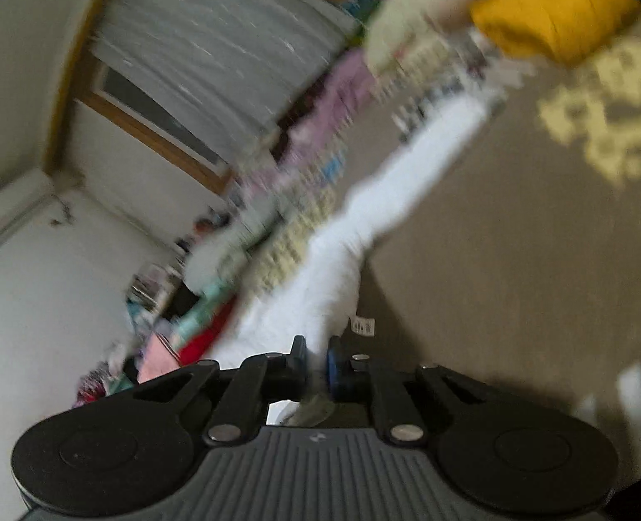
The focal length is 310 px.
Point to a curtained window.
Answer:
[220,59]

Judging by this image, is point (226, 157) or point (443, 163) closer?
point (443, 163)

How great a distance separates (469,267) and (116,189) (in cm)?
260.0

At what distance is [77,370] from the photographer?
4.333 ft

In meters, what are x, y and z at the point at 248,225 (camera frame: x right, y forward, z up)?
(-0.230, 0.977, 0.113)

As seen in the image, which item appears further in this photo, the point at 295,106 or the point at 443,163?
the point at 295,106

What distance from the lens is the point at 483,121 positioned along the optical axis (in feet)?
0.81

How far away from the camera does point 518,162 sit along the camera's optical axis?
0.587 ft

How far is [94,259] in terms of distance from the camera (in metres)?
1.80

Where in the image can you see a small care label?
(364,325)

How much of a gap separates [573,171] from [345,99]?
1.22 metres

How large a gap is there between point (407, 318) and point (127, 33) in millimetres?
2239

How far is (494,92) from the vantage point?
0.26 m

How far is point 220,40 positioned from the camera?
1.34m

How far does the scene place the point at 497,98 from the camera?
0.25m

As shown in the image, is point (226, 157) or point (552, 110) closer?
point (552, 110)

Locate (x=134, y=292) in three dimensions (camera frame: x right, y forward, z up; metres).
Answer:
(-1.175, 1.701, -0.196)

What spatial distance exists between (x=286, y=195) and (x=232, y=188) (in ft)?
3.50

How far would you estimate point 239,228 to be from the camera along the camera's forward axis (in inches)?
38.67
